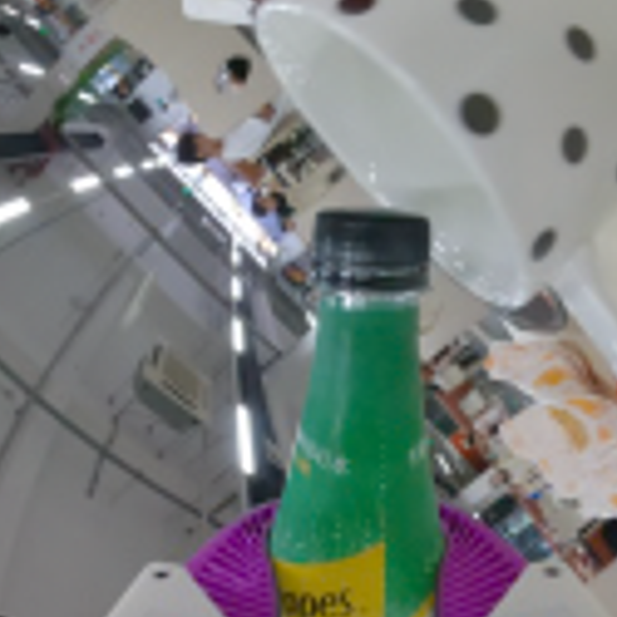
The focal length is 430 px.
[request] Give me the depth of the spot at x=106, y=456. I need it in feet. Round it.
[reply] 12
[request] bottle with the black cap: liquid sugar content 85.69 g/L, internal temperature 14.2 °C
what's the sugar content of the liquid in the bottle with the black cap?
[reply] the sugar content is 85.69 g/L.
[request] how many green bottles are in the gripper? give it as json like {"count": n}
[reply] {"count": 1}
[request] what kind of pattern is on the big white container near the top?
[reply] dark polka dots
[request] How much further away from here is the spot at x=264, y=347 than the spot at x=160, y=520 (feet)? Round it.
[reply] 13
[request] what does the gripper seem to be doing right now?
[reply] holding or grasping a bottle
